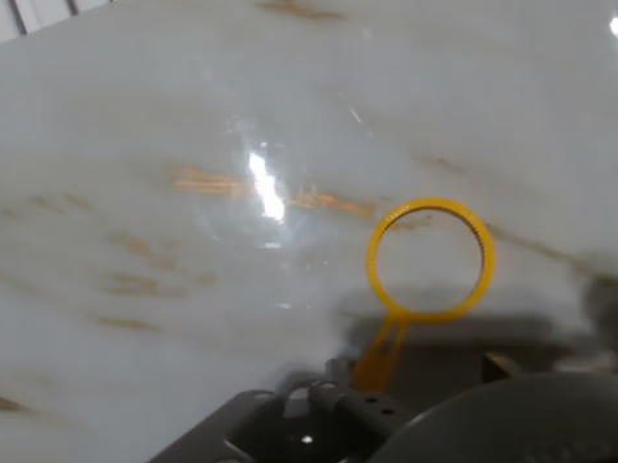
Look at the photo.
What's the camera's distance to the spot at pixel 1,306, in cm? A rough figure will do.
28
Say the depth of the spot at pixel 188,30. Give it in cm. A rough figure will do.
29
What distance separates the spot at pixel 296,375 from the camera, in cm? A rough figure will do.
28
What distance separates the spot at pixel 325,31 from the camera, in cm? A rough figure will do.
29
Give me the direct distance from the spot at pixel 56,48 to the spot at pixel 188,30. Give it in cm. A rough figure will do.
6
